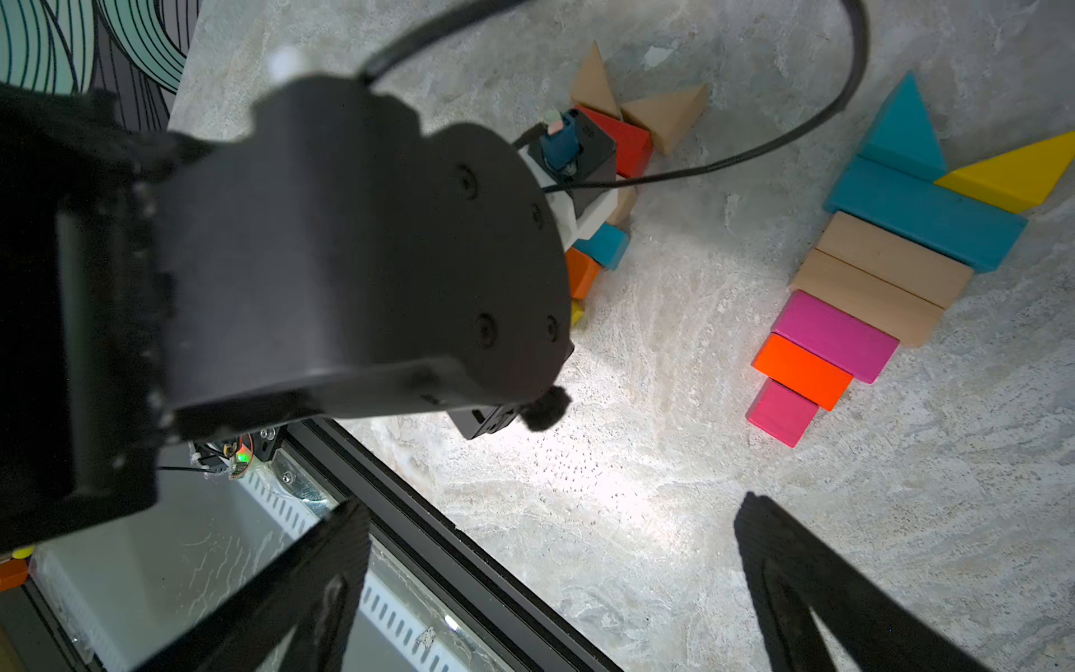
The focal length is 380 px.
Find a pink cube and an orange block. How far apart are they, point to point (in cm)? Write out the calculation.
Pink cube: pixel (782, 410), depth ≈ 24.3 cm
Orange block: pixel (803, 369), depth ≈ 24.0 cm
Difference across the image ≈ 2.7 cm
Depth difference = 24.3 - 24.0 = 0.3 cm
Straight-line distance = √(difference across the image² + depth difference²) = √(2.7² + 0.3²) = 2.7 cm
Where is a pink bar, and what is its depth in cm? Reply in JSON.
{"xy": [835, 334], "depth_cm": 23.4}
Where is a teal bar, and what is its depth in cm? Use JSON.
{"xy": [924, 212], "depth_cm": 21.9}
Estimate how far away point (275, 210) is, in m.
0.062
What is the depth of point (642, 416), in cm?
28.2
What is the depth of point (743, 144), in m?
0.267
